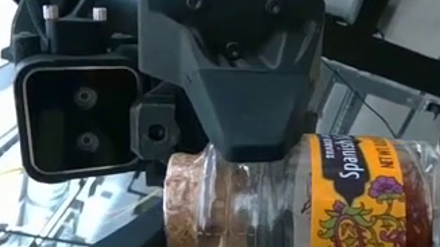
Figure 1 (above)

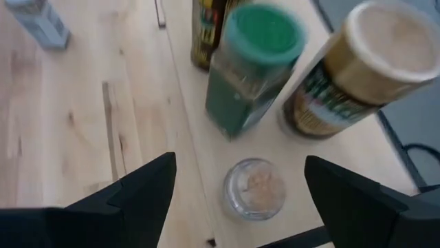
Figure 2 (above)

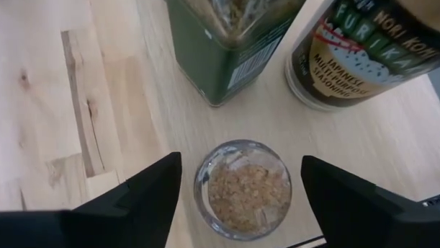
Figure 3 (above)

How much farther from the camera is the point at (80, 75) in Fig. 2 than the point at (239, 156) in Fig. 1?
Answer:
11.3 inches
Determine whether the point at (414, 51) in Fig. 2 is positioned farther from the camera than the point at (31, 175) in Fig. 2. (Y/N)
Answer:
N
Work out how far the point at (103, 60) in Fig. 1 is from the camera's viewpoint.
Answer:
around 7.2 inches
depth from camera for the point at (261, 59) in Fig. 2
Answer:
around 4.5 inches
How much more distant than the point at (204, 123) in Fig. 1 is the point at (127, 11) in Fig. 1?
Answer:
around 5.0 inches
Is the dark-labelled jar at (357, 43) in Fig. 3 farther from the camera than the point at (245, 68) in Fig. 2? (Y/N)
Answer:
N
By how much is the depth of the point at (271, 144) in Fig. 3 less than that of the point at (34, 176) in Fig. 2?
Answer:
6.2 inches
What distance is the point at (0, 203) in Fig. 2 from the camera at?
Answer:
around 11.4 inches
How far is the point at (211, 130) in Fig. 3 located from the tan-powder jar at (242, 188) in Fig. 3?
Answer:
around 2.7 inches
